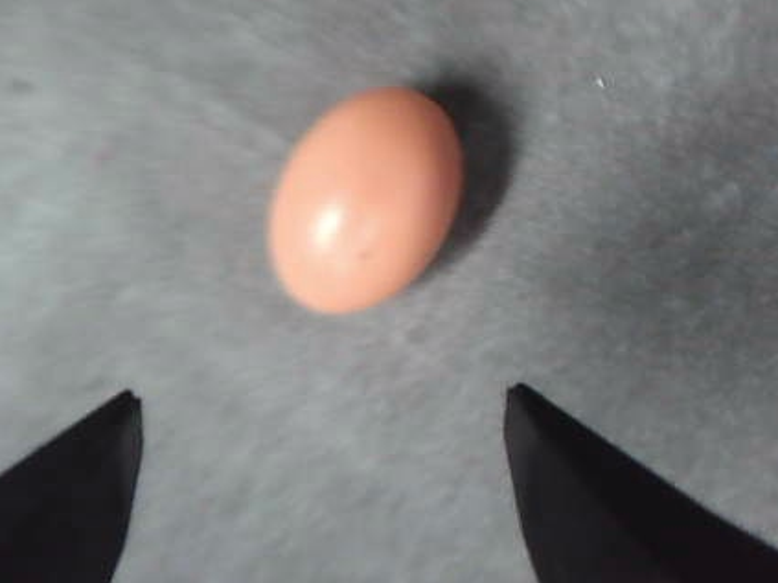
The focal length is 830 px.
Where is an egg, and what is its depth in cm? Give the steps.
Pixel: (366, 197)
Edges: (282, 285), (450, 117)
Apparent size = sqrt((450 - 282)^2 + (285 - 117)^2) = 238 px
True size: about 5.8 cm
Depth = focal length * true size / apparent size = 830 * 5.8 / 238 = 20.2 cm
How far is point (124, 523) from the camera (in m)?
0.113
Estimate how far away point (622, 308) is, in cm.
20.2
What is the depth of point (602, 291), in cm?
20.4
